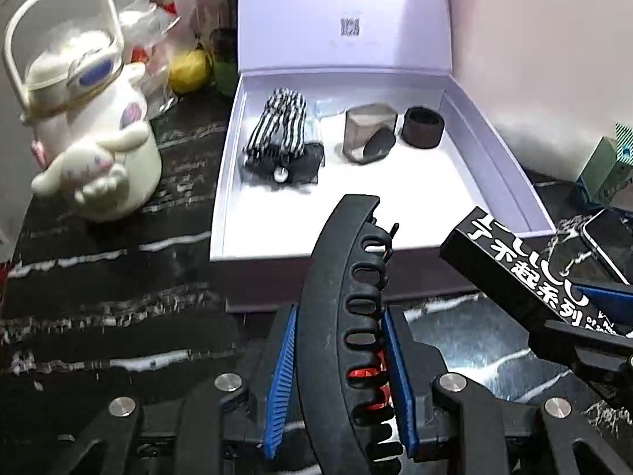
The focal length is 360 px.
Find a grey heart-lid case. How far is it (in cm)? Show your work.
Position in the image: (364, 133)
Edge pixels: (367, 163), (372, 104)
Span in pixels = √((372 - 367)² + (163 - 104)²) = 59 px
Real span ≈ 5.3 cm
Distance = focal length · real span / span in pixels = 360 · 5.3 / 59 = 32.3 cm
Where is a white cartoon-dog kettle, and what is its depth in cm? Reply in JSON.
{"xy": [89, 110], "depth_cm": 18.6}
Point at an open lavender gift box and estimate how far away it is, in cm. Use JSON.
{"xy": [506, 185], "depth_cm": 26.6}
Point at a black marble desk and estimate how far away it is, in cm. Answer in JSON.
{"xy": [107, 318], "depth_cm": 21.0}
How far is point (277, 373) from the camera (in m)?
0.084
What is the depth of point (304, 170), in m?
0.282
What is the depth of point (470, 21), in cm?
30.0
